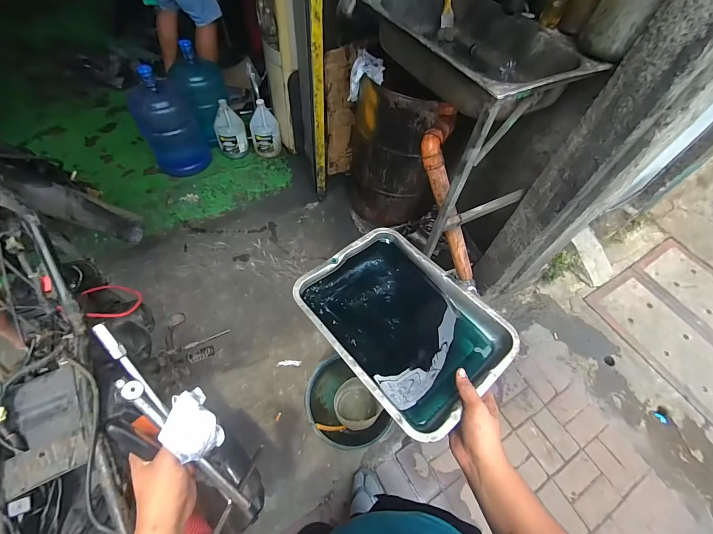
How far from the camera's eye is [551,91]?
0.81 metres

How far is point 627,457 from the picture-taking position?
1404mm

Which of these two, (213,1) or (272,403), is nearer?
(272,403)

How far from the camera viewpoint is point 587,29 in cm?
84.7

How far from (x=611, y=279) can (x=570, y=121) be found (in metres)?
1.26

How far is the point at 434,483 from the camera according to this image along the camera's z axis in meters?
1.30

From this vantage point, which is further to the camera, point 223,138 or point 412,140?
point 223,138

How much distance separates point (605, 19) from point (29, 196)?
1.57 meters

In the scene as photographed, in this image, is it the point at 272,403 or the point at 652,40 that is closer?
the point at 652,40

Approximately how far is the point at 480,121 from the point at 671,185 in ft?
5.89

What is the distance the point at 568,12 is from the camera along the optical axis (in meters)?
0.90

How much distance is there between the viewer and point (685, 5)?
64.6cm

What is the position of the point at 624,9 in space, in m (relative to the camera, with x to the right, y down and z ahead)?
(0.615, -0.590, 0.743)

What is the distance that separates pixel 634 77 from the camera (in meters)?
0.75

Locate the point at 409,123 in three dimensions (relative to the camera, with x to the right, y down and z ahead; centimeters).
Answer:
(19.6, -53.4, 120.1)

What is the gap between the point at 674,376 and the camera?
158.5cm

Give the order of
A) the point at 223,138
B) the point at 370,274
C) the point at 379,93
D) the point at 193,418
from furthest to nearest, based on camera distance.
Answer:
the point at 223,138
the point at 379,93
the point at 370,274
the point at 193,418

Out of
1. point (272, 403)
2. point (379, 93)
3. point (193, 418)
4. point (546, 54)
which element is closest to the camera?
point (193, 418)

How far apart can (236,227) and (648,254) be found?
2.48 meters

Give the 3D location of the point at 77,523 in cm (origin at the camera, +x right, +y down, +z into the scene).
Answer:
(-53.1, 48.9, 61.7)

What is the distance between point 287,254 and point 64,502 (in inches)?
44.84

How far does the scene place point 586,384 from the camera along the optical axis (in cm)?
155.4

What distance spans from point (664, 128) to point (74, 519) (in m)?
1.58
